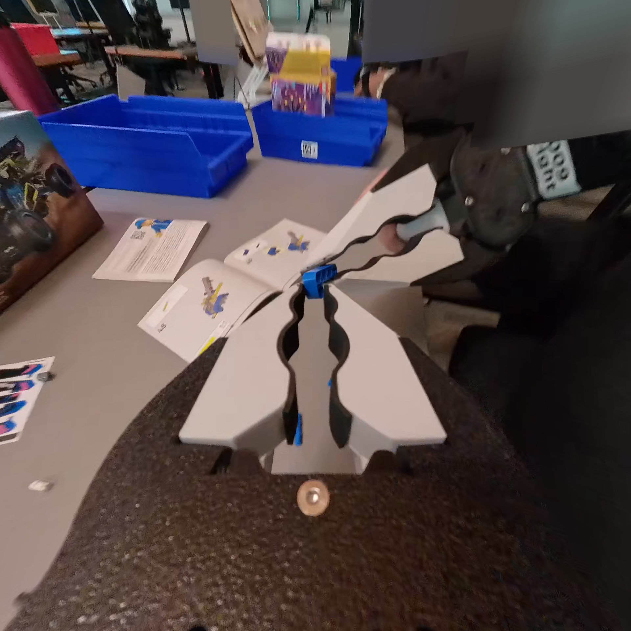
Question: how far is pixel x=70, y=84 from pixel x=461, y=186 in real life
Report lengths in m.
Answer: 6.042

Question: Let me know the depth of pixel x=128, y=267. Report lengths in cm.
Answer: 33.9

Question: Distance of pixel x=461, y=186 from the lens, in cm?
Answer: 16.5

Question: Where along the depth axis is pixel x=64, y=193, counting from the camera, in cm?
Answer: 34.1

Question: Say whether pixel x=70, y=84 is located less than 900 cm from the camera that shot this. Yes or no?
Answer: yes

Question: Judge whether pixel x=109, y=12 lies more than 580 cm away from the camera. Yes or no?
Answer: no

